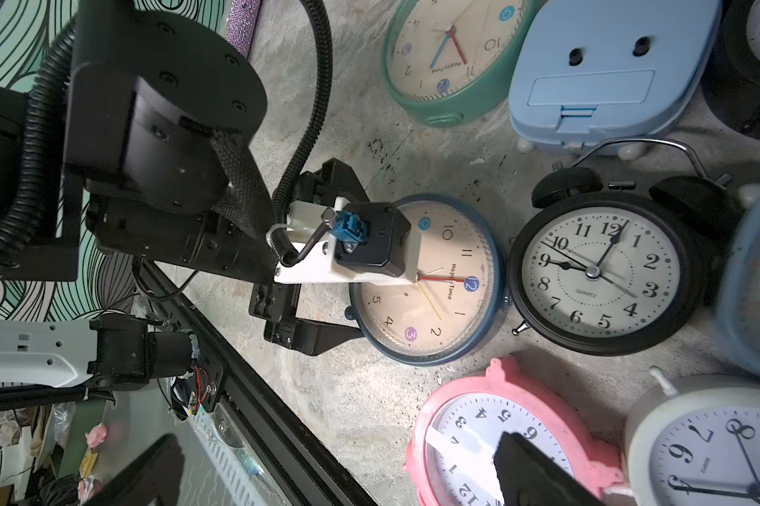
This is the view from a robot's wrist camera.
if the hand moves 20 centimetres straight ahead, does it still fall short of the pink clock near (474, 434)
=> No
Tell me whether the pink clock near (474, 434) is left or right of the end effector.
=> Right
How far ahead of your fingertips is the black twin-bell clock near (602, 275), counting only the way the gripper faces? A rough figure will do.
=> Approx. 9 centimetres
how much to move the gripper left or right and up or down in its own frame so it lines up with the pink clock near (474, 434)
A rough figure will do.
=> Right 9 centimetres, then down 9 centimetres
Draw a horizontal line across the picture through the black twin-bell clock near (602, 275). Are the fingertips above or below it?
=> Below
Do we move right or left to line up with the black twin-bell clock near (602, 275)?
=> Right
